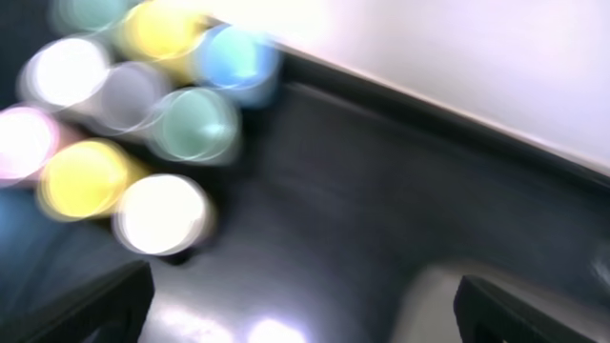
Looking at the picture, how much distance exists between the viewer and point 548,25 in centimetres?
24.8

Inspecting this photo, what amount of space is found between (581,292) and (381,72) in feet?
1.17

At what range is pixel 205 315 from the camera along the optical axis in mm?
368

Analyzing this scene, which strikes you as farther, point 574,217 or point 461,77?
point 574,217

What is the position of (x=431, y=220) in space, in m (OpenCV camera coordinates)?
(0.159, 0.057, 0.388)

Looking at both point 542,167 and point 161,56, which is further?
point 542,167

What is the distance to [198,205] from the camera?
32.0cm

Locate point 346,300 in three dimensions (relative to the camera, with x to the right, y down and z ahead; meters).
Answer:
(0.051, 0.150, 0.371)

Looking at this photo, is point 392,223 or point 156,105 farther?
point 392,223

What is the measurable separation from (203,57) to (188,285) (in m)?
0.27

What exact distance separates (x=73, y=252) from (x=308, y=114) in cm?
34.1

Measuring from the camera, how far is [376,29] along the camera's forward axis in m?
0.31

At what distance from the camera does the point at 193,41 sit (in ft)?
1.18

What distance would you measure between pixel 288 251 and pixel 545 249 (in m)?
0.32

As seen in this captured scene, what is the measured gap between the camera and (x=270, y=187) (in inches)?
15.57

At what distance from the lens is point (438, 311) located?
1.210 ft

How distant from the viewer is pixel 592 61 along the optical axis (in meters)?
0.27

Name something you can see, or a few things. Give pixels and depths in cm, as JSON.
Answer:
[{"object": "cups", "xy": [163, 211], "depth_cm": 31.7}]
